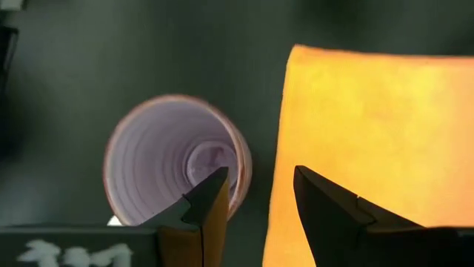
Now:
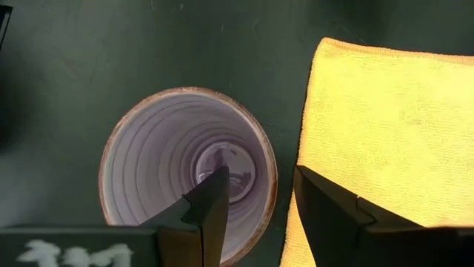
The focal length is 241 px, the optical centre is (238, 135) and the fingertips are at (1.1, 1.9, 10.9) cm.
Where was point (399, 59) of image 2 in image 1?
[362, 62]
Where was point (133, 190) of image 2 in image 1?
[134, 188]
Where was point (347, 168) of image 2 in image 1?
[321, 161]
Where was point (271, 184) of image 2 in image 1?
[247, 177]
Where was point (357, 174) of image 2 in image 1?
[330, 166]
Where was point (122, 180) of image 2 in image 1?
[123, 180]
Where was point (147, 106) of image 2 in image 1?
[139, 113]
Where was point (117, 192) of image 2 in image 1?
[120, 191]
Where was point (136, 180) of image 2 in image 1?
[136, 178]
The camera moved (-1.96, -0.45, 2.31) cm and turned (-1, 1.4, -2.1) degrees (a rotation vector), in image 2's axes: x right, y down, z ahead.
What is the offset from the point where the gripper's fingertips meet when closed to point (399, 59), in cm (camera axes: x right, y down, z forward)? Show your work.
Same point in image 1: (362, 62)
Lens distortion: small
Without the rotation = (362, 62) rotated by (1, -1.4, 2.1) degrees = (358, 63)
Disparity in x = 358 - 399 = -41 px
Pixels from centre = 358 - 238 = 120 px
Depth = (focal length * move right - pixels from centre * move ahead) / disparity = (241 * (-1.96) - 120 * 2.31) / (-41) = (-472.36 - 277.2) / (-41) = -749.56 / (-41) = 18.3 cm
Right of the camera: about 12.4 cm
Down from the camera: about -5.8 cm
From the fingertips = (right, down, depth) - fingertips = (12.4, -5.8, 18.3) - (1.1, 1.9, 10.9) = (11.3, -7.7, 7.4) cm
Is that point where the fingertips would close? no
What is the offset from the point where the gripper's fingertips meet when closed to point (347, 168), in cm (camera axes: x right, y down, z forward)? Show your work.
Same point in image 1: (321, 161)
Lens distortion: small
Without the rotation = (321, 161) rotated by (1, -1.4, 2.1) degrees = (313, 159)
Disparity in x = 313 - 347 = -34 px
Pixels from centre = 313 - 238 = 75 px
Depth = (focal length * move right - pixels from centre * move ahead) / disparity = (241 * (-1.96) - 75 * 2.31) / (-34) = (-472.36 - 173.25) / (-34) = -645.61 / (-34) = 19.0 cm
Right of the camera = (x - centre x) * depth / focal length = (347 - 238) * 19.0 / 241 = 8.6 cm
Down from the camera = (y - centre y) * depth / focal length = (168 - 135) * 19.0 / 241 = 2.6 cm
From the fingertips = (right, down, depth) - fingertips = (8.6, 2.6, 19.0) - (1.1, 1.9, 10.9) = (7.5, 0.7, 8.1) cm
Is that point where the fingertips would close? no
